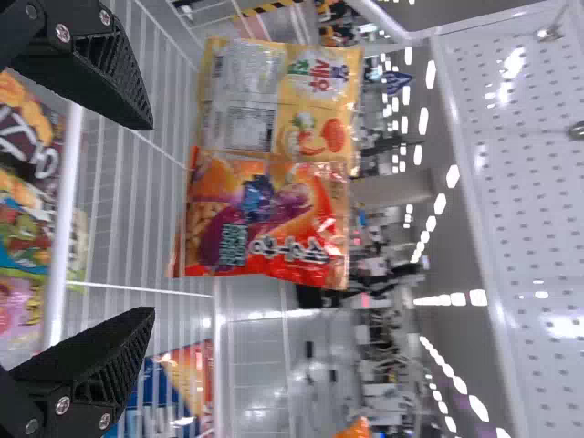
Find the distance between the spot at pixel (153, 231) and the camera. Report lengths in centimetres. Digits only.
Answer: 39.2
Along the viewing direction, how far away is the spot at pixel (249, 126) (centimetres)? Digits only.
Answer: 47.5
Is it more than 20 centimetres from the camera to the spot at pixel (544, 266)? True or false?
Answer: true
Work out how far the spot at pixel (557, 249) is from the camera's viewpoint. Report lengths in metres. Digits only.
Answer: 0.400
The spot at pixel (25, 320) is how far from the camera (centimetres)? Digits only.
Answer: 44.8
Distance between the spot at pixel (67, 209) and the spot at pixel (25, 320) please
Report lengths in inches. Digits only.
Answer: 10.7
